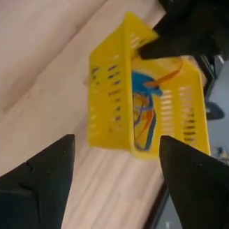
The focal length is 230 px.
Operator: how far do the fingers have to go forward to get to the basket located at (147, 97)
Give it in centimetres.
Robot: 13.7 centimetres more.
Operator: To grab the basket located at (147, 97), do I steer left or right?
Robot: Pretty sure it's right.
